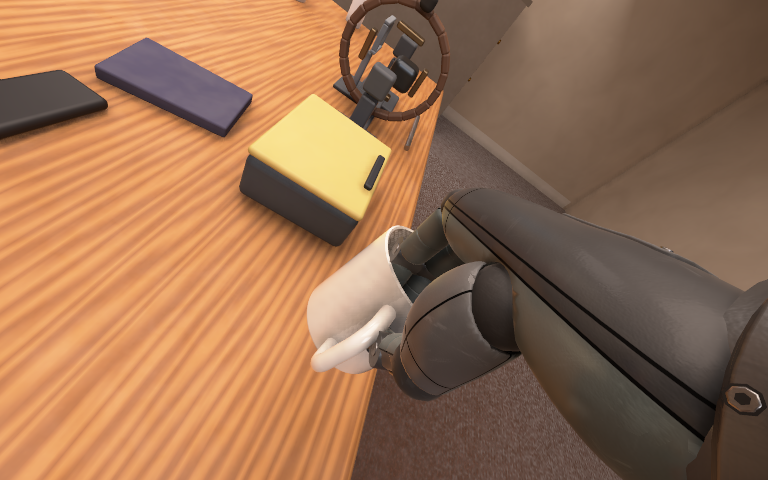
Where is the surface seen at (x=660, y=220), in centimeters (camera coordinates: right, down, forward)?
(259.0, -18.3, 273.8)

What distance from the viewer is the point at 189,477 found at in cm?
26.3

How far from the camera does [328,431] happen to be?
340 mm

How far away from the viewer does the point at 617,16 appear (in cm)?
252.2

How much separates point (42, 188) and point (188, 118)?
0.210 metres

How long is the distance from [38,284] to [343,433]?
1.132ft

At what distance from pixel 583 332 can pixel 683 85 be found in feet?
13.517

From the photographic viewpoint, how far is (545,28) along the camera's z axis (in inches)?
105.50

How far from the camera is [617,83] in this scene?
283.8 cm

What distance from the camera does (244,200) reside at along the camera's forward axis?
0.449 m

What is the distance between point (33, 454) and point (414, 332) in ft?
1.103

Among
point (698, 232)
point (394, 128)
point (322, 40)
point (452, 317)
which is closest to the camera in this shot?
point (452, 317)

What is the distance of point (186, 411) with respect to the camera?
286 millimetres

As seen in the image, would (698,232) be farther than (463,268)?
Yes

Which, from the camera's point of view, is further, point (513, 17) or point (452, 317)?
point (513, 17)

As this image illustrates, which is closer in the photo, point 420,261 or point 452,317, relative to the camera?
point 452,317

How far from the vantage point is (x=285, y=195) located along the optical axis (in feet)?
1.392

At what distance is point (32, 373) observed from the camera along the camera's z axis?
0.814ft

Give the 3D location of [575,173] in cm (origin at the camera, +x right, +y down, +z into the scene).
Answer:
(230.6, -80.1, 352.1)

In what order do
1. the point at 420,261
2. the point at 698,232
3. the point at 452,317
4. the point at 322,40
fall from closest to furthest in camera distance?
the point at 452,317
the point at 420,261
the point at 322,40
the point at 698,232

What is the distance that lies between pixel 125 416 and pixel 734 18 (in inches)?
166.28

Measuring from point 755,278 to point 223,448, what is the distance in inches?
125.12

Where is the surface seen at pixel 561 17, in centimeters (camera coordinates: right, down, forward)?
(158.2, -198.3, 260.5)
